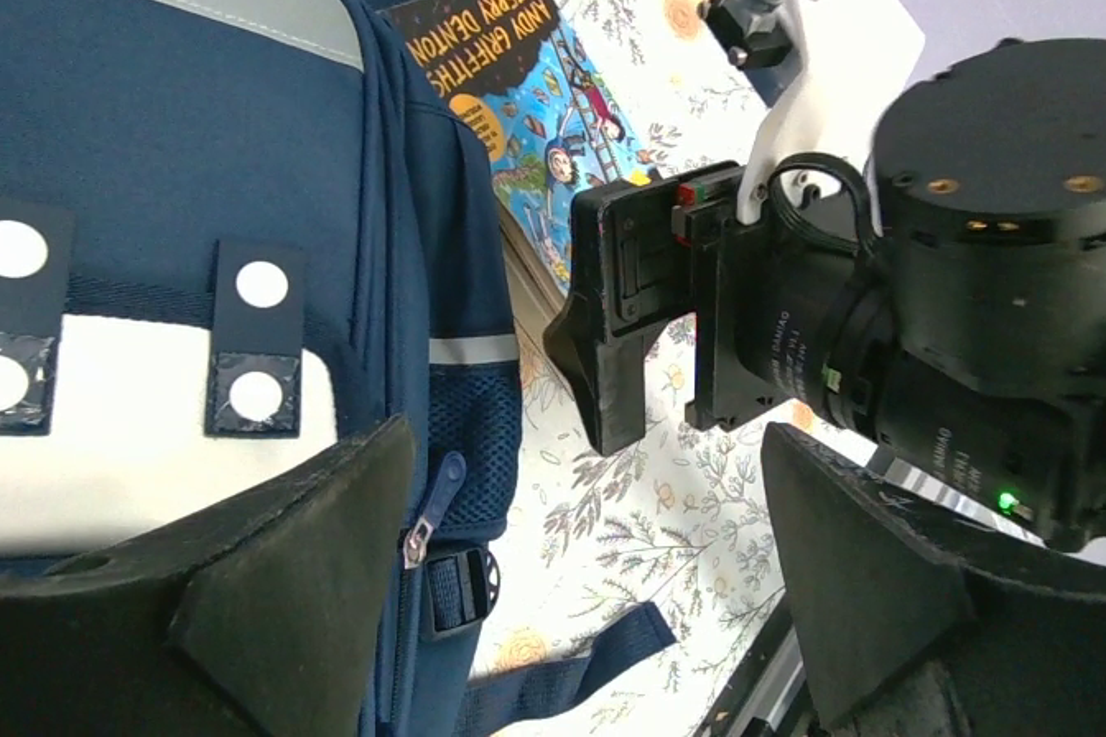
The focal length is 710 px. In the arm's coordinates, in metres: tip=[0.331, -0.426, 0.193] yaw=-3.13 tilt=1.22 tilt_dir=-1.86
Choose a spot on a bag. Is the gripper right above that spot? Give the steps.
Bag: pixel (190, 157)
Where the gripper would land: (384, 466)
Gap right in the picture ~ -0.068 m
Gap up in the picture ~ 0.085 m
Picture right, in the arm's axes = (cos(yaw), sin(yaw)) = (cos(-3.13), sin(-3.13)) = (-1.000, -0.012)
Picture up, in the arm's axes = (-sin(yaw), cos(yaw)) = (0.012, -1.000)
Move = gap right * picture right + gap up * picture up = -0.068 * (-1.000, -0.012) + 0.085 * (0.012, -1.000) = (0.069, -0.084) m
New position = tip + move = (0.331, -0.426) + (0.069, -0.084) = (0.400, -0.510) m
Length of the move = sqrt(0.069**2 + (-0.084)**2) = 0.109 m
Lined up (within 0.02 m)? 0.109 >= 0.02, so no
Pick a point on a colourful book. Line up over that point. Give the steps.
Colourful book: pixel (504, 61)
Where the gripper would land: (384, 466)
Gap right in the picture ~ 0.061 m
Gap up in the picture ~ 0.199 m
Picture right, in the arm's axes = (cos(yaw), sin(yaw)) = (cos(-3.13), sin(-3.13)) = (-1.000, -0.012)
Picture up, in the arm's axes = (-sin(yaw), cos(yaw)) = (0.012, -1.000)
Move = gap right * picture right + gap up * picture up = 0.061 * (-1.000, -0.012) + 0.199 * (0.012, -1.000) = (-0.059, -0.200) m
New position = tip + move = (0.331, -0.426) + (-0.059, -0.200) = (0.272, -0.626) m
Length of the move = sqrt((-0.059)**2 + (-0.200)**2) = 0.209 m
Lined up before the move (within 0.02 m)? 0.209 >= 0.02, so no
